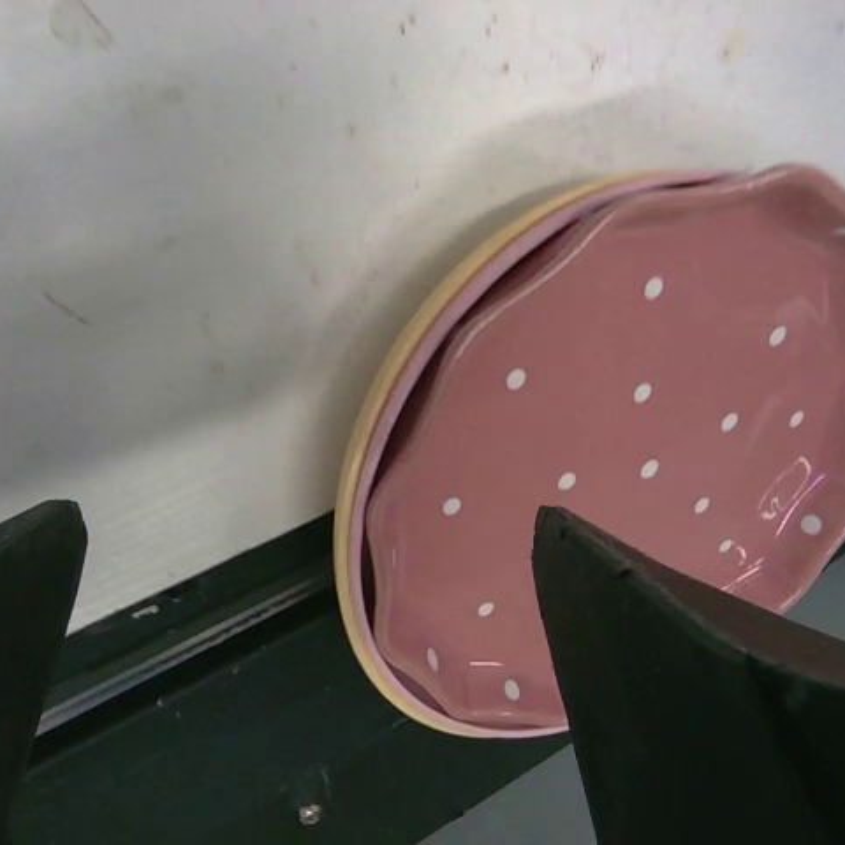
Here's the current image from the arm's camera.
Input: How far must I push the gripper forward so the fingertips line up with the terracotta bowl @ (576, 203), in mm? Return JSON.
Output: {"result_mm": 90}
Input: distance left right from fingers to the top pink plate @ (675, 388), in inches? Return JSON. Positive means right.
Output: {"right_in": 4.3}
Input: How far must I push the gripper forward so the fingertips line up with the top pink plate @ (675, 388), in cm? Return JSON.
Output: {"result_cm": 7.8}
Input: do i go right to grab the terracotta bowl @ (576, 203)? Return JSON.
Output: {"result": true}
